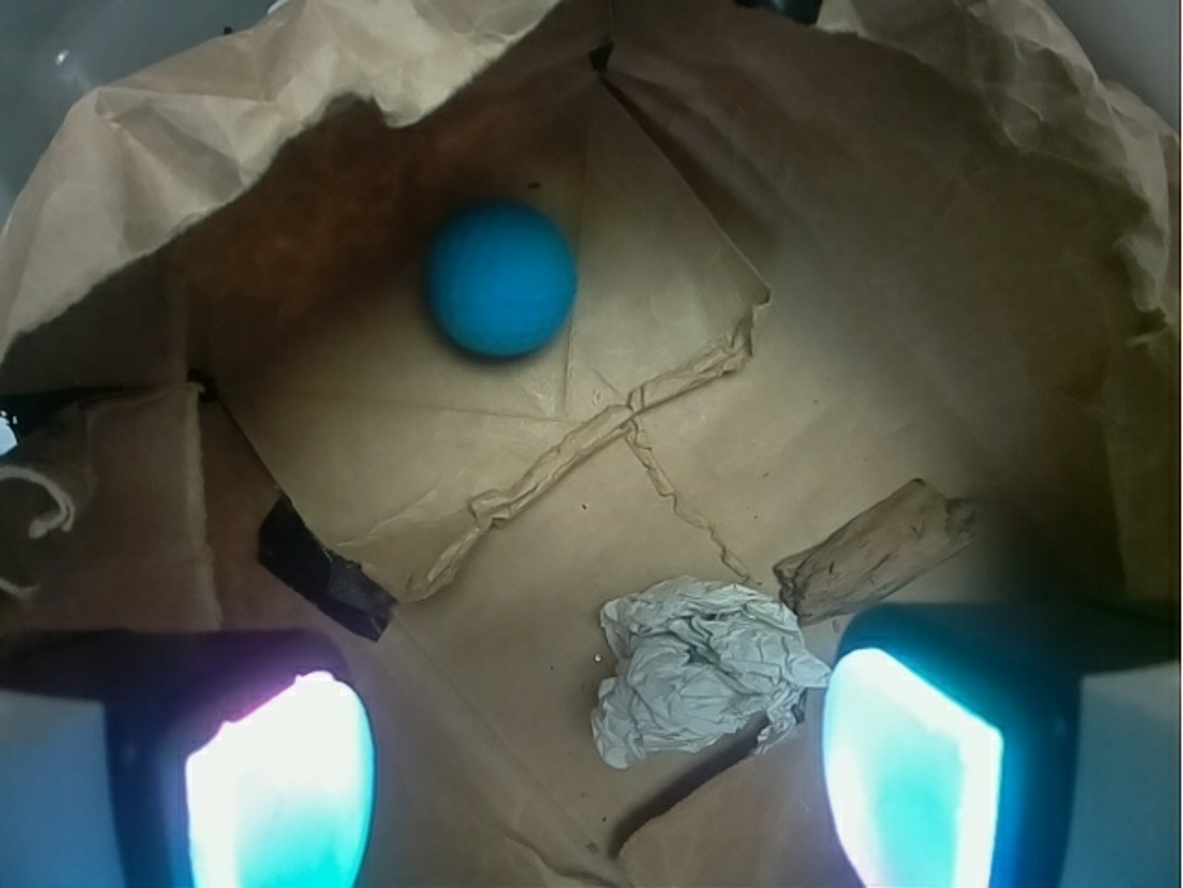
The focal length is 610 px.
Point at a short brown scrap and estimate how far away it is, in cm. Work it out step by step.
Position in the image: (873, 548)
Edges: (856, 516), (901, 588)
Size in the image = sqrt((901 - 856)^2 + (588 - 516)^2) = 85 px
True size ≈ 2.5 cm
Depth = focal length * true size / size in the image = 610 * 2.5 / 85 = 17.9 cm
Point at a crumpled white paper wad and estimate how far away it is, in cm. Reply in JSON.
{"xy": [699, 666], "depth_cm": 15.8}
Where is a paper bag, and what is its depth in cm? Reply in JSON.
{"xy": [925, 333], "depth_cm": 17.1}
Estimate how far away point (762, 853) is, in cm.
18.8
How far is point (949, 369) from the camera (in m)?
0.17
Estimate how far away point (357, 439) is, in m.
0.18
